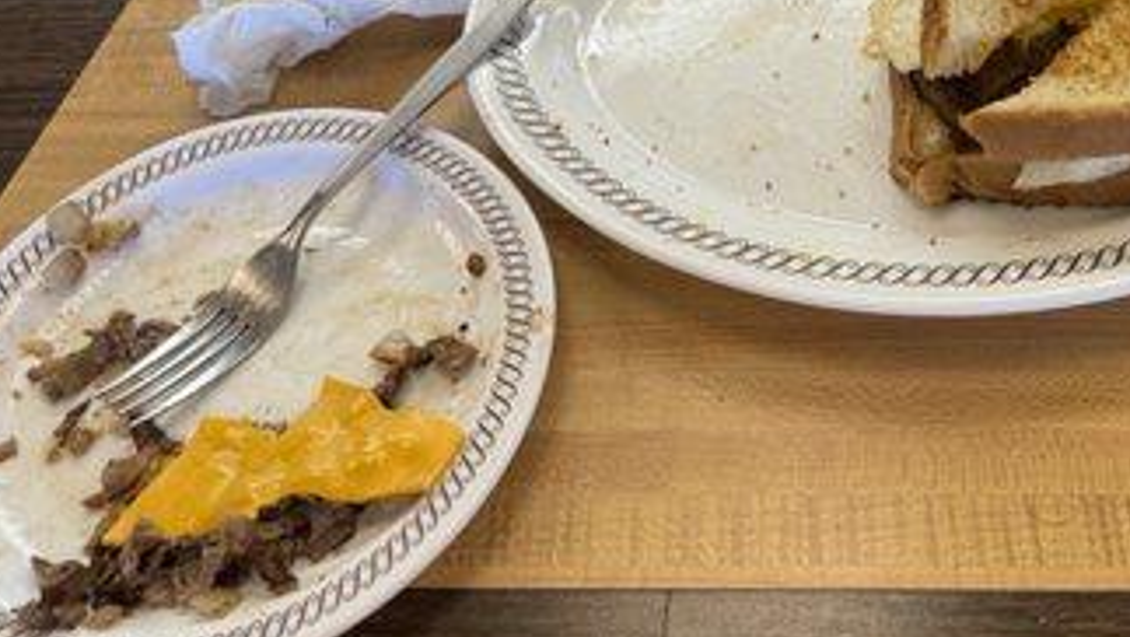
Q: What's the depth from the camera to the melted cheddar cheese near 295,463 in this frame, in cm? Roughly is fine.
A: 51 centimetres
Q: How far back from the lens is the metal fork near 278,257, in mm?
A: 567 millimetres
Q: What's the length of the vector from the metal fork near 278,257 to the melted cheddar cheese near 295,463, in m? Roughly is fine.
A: 0.08 metres
